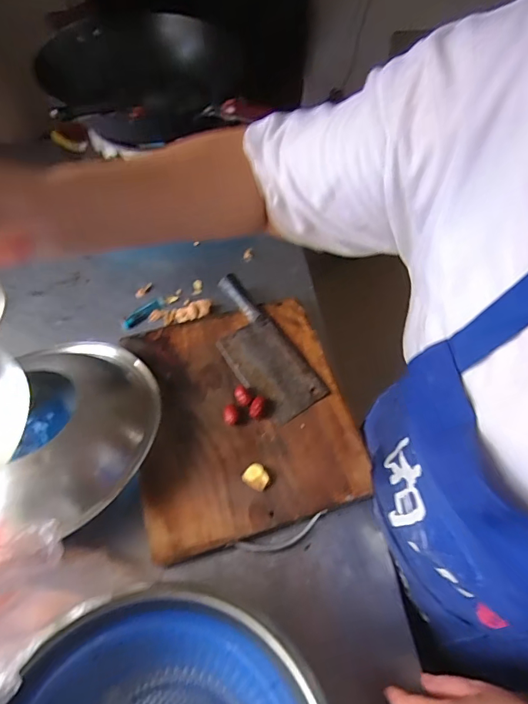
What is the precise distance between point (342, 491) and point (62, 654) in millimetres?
356

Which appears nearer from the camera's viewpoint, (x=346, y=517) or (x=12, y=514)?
(x=12, y=514)

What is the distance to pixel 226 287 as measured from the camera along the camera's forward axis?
0.747 metres

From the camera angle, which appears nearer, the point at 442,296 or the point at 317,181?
the point at 442,296

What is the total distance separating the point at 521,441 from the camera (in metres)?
0.227

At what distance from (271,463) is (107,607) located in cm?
25.9

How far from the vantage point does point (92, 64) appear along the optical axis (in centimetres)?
73.8

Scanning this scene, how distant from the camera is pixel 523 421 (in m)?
0.228

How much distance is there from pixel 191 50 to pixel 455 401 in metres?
0.895

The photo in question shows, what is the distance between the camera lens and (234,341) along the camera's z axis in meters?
0.711

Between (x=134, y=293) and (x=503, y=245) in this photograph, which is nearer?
(x=503, y=245)

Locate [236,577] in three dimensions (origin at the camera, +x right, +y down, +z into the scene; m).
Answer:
(-0.034, 0.278, 0.545)

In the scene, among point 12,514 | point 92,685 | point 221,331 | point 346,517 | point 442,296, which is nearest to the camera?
point 442,296

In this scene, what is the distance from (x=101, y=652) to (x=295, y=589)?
0.228 meters

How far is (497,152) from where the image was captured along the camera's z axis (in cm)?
22.4

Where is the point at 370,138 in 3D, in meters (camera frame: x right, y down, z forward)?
(0.068, -0.137, 0.284)

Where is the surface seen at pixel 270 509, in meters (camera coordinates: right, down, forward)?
(0.008, 0.205, 0.575)

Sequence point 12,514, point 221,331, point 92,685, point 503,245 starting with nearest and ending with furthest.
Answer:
point 503,245 < point 92,685 < point 12,514 < point 221,331

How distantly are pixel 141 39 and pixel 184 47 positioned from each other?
0.313 feet

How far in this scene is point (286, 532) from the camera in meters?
0.579

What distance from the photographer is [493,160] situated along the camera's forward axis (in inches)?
8.91

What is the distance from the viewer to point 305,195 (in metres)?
0.343

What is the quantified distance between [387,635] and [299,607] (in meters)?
0.111
